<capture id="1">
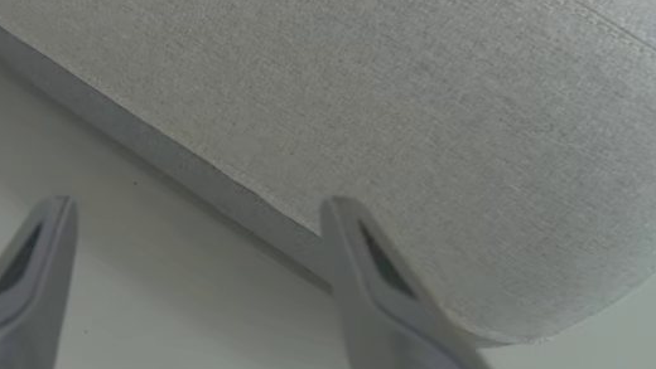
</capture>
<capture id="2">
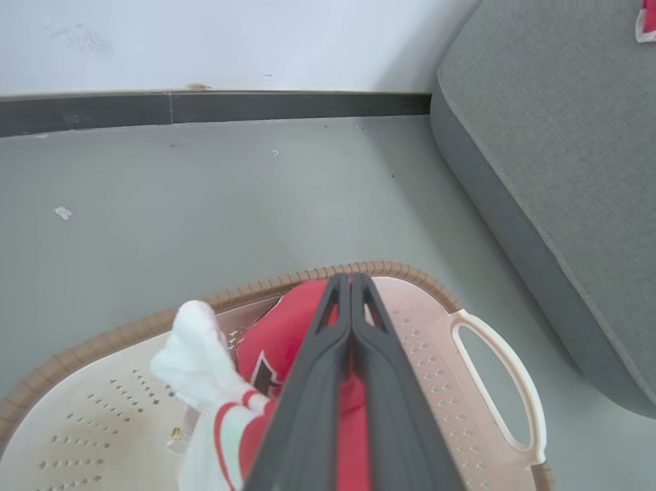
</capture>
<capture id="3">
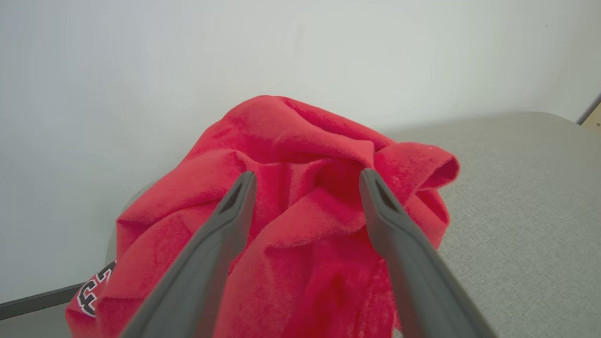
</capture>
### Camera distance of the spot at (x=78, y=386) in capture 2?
Seen from the camera, the spot at (x=78, y=386) in capture 2 lies at a depth of 16.7 centimetres.

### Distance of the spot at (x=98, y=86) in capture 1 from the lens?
The image puts the spot at (x=98, y=86) in capture 1 at a depth of 44.5 centimetres.

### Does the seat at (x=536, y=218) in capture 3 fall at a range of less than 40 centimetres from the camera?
yes

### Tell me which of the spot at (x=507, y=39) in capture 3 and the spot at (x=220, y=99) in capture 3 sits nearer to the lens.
Depth-wise, of the spot at (x=507, y=39) in capture 3 and the spot at (x=220, y=99) in capture 3, the nearer is the spot at (x=220, y=99) in capture 3.

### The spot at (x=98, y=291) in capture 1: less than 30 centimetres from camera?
no

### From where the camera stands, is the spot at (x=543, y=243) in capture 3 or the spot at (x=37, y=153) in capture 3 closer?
Between the spot at (x=37, y=153) in capture 3 and the spot at (x=543, y=243) in capture 3, the nearer to the camera turns out to be the spot at (x=543, y=243) in capture 3.

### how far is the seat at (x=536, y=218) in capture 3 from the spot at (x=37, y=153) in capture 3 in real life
Measured point to point, the spot at (x=37, y=153) in capture 3 and the seat at (x=536, y=218) in capture 3 are 58.7 centimetres apart.

